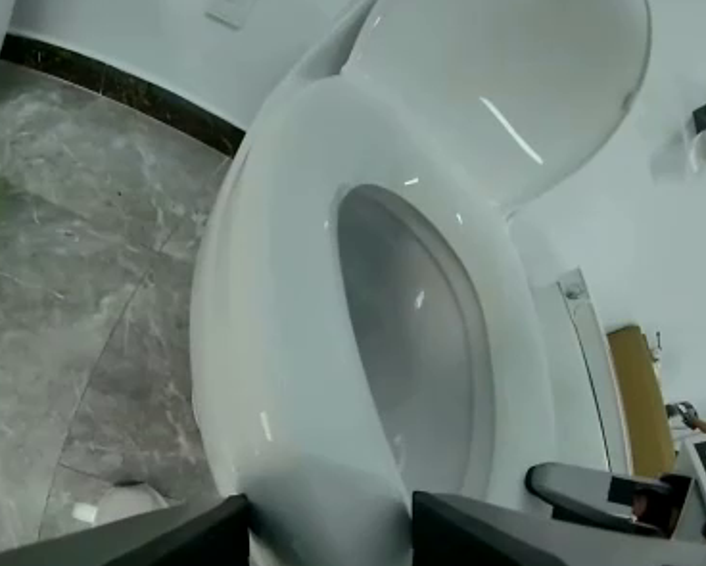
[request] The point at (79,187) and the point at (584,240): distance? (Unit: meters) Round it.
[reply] about 1.33 m
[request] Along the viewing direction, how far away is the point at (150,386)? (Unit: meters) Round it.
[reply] about 0.37 m
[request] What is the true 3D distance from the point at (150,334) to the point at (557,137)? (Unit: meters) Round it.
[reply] about 0.69 m
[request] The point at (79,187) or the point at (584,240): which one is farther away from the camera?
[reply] the point at (584,240)
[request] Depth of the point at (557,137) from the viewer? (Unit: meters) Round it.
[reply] about 0.36 m
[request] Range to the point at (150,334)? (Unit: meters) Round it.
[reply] about 0.42 m
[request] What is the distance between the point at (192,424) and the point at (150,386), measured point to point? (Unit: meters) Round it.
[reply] about 0.09 m
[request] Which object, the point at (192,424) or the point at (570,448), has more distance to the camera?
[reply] the point at (570,448)
